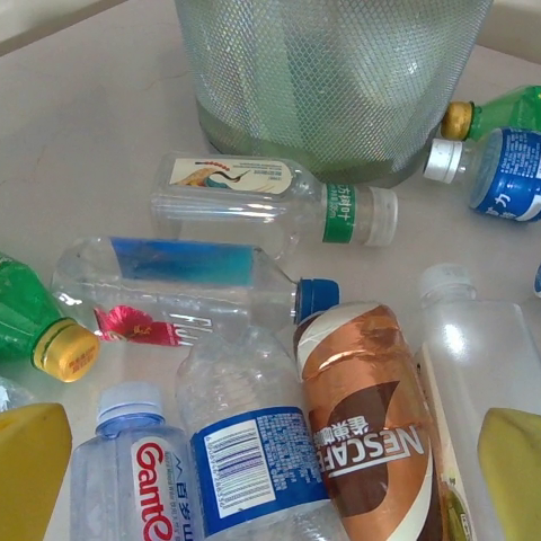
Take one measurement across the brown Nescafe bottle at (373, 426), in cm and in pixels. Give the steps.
Actual size ≈ 5.3 cm
Endpoints: (315, 439), (428, 414)
Size in pixels = √((428 − 315)² + (439 − 414)²) = 116 px
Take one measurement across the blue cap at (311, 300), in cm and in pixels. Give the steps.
Actual size ≈ 2.4 cm
Endpoints: (296, 300), (338, 300)
Size in pixels = 338 − 296 = 42 px
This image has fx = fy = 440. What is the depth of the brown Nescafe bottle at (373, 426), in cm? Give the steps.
Depth = focal length × actual size / size in pixels = 440 × 5.3 / 116 = 20.1 cm
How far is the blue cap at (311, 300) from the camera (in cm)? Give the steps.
Depth = focal length × actual size / size in pixels = 440 × 2.4 / 42 = 25.1 cm
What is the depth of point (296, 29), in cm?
24.4
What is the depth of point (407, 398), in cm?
19.8
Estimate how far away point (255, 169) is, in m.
0.289
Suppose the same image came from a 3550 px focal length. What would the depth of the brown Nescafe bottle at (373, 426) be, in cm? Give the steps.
Depth = focal length × actual size / size in pixels = 3550 × 5.3 / 116 = 162.2 cm
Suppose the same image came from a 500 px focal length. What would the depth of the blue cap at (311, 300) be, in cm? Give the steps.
Depth = focal length × actual size / size in pixels = 500 × 2.4 / 42 = 28.6 cm
